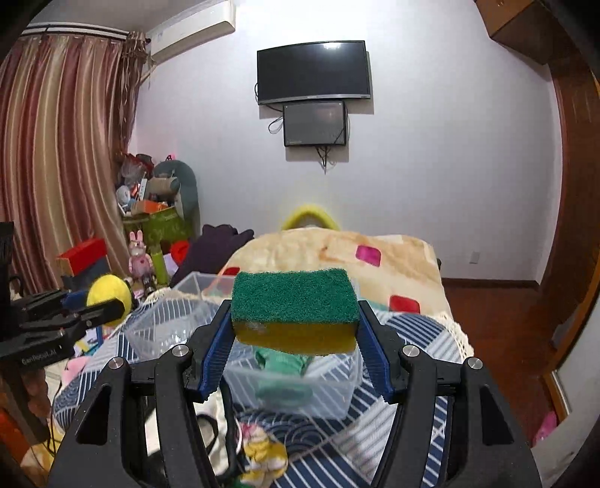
I wonder if the spot at pixel (x=339, y=394) is further away from the camera than the spot at pixel (x=266, y=75). Write 1 for yes and 0 for no.

0

How far away from the viewer does the spot at pixel (x=194, y=64) sit?

approximately 1.30 m

Q: distance between the spot at pixel (x=266, y=75) and the spot at pixel (x=194, y=64)?

approximately 0.73 m

Of the spot at pixel (x=118, y=308) and the spot at pixel (x=386, y=146), which is a longer way from the camera?

the spot at pixel (x=386, y=146)

Can you tell me whether the spot at pixel (x=434, y=330) or the spot at pixel (x=242, y=193) is closer to the camera?

the spot at pixel (x=434, y=330)

